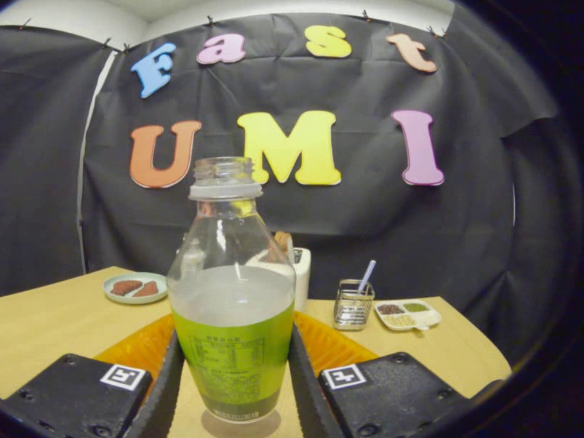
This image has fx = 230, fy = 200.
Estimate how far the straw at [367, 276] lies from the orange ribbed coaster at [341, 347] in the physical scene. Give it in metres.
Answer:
0.483 m
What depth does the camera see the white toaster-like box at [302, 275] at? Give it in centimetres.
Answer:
43.6 cm
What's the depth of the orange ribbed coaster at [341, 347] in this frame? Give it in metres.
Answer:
0.098 m
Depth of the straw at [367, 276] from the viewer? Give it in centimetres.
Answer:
54.3 cm
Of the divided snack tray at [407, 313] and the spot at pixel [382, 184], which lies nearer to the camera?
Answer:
the divided snack tray at [407, 313]
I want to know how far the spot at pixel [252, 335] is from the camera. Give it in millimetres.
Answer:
87 mm
